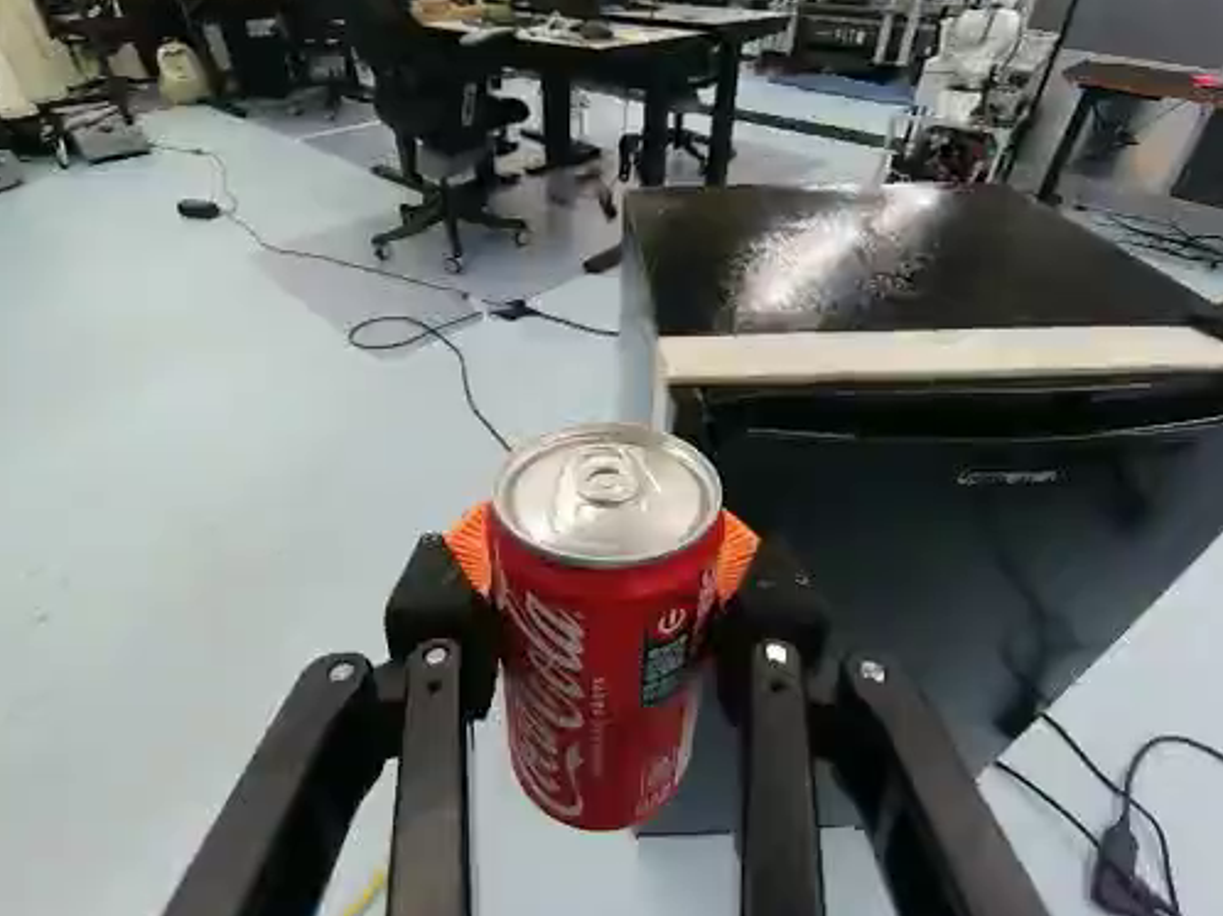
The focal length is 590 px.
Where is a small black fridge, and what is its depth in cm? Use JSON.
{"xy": [990, 423], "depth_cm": 40.1}
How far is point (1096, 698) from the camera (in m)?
1.03
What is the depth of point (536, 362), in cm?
181.4
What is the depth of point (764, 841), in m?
0.09
